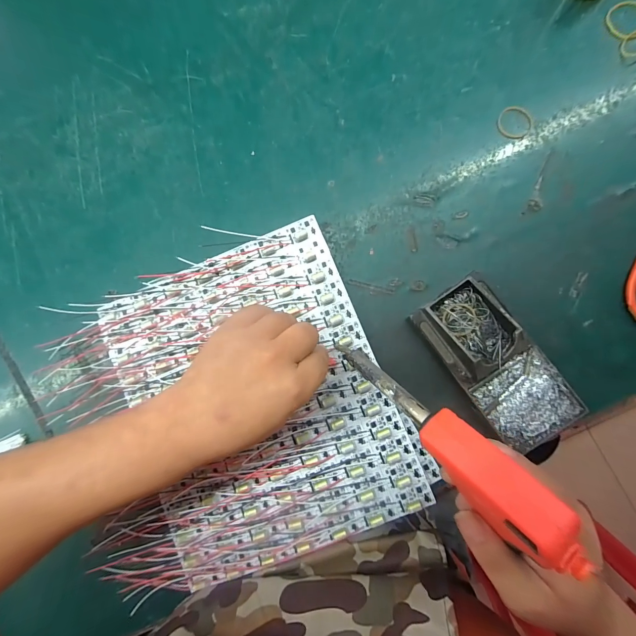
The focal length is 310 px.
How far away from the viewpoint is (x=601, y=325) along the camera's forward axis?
295 mm

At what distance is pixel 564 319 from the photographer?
0.980 feet

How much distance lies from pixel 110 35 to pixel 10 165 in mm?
199

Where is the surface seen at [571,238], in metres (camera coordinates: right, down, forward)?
(0.246, -0.078, 0.305)

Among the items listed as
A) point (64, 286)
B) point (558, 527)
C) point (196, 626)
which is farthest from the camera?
point (64, 286)

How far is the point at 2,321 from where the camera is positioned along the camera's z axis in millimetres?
359

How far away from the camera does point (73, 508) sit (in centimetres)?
19.0

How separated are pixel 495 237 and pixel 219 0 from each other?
41.6 cm

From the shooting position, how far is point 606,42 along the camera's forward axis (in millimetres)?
320

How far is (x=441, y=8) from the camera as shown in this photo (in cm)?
34.2

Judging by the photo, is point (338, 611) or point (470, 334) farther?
point (470, 334)

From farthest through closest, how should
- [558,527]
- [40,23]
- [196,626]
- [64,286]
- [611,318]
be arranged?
[40,23] > [64,286] > [611,318] > [196,626] > [558,527]

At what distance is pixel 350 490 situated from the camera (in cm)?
28.8

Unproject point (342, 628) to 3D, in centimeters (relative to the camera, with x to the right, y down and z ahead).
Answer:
(1.8, 21.9, 22.1)

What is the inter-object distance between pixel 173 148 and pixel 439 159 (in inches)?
11.48

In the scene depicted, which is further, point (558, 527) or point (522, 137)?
point (522, 137)

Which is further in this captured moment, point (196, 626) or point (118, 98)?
point (118, 98)

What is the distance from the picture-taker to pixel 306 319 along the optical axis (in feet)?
0.999

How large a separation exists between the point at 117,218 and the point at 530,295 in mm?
445

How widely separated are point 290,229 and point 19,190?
1.104ft

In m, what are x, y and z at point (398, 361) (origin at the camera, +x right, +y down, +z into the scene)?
(0.081, 0.043, 0.315)

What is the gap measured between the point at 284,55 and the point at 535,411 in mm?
451

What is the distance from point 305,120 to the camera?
1.125ft
